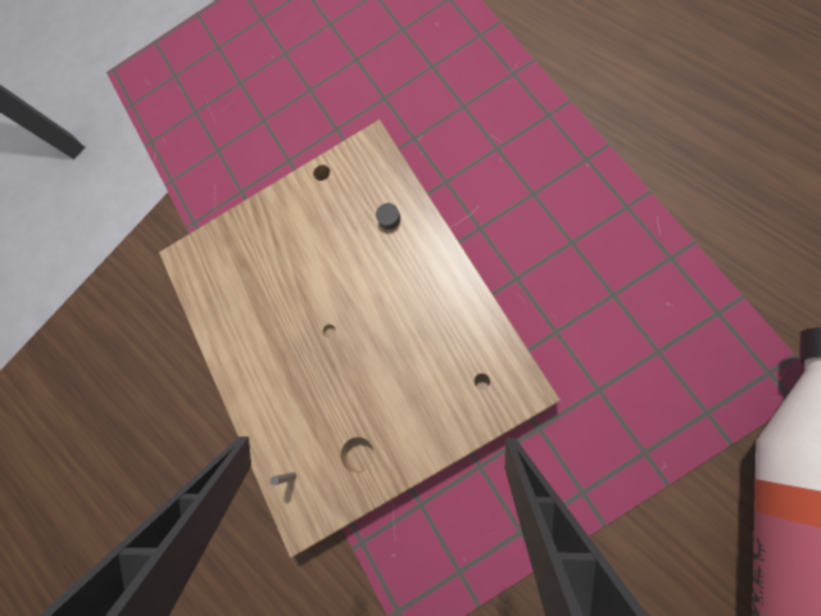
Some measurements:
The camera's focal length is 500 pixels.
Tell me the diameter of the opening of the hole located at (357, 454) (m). 0.018 metres.
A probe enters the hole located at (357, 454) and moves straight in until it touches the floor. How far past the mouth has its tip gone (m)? 0.010 metres.
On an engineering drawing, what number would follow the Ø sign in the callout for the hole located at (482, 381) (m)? 0.008 metres.
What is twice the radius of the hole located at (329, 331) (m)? 0.008 metres.
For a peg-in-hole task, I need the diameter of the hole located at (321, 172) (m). 0.011 metres.
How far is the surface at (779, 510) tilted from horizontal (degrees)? 72 deg.
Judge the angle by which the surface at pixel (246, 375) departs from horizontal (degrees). 0 deg.
